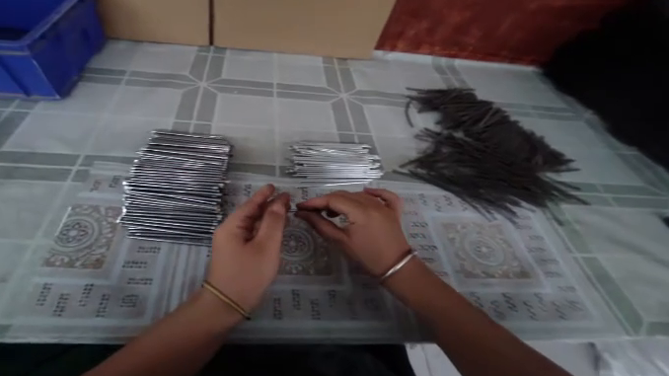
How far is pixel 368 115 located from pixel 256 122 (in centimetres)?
21.3

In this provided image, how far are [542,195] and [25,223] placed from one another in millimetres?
710

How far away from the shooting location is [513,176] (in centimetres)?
56.4

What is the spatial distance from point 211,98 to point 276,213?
342 millimetres

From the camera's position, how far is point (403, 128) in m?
0.58

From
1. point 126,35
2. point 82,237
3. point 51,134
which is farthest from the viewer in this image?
point 126,35

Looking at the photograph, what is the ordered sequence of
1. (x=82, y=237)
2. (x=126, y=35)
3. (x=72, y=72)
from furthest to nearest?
1. (x=126, y=35)
2. (x=72, y=72)
3. (x=82, y=237)

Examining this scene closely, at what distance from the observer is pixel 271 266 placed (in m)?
0.26

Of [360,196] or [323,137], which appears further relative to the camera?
[323,137]

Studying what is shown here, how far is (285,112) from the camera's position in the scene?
52.2 centimetres

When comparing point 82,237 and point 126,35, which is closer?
point 82,237

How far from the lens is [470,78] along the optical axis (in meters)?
0.76

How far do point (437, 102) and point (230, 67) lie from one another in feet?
1.32

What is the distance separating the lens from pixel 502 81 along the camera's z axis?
784 millimetres

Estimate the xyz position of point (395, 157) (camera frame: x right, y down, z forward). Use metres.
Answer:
(0.092, -0.068, 0.526)

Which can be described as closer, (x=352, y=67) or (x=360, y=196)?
(x=360, y=196)

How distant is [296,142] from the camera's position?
1.581 ft

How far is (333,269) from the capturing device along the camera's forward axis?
384mm

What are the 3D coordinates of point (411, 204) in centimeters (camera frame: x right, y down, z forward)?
(10.2, 2.8, 48.3)

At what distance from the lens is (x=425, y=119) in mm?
618

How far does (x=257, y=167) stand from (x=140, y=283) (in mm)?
232

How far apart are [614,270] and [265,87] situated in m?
0.63

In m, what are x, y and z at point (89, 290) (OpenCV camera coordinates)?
(-0.242, 0.136, 0.283)
